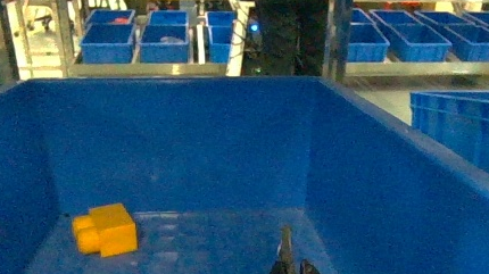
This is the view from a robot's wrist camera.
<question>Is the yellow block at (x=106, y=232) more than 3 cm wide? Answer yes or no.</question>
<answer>yes</answer>
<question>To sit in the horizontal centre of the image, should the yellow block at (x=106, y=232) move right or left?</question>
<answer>right</answer>
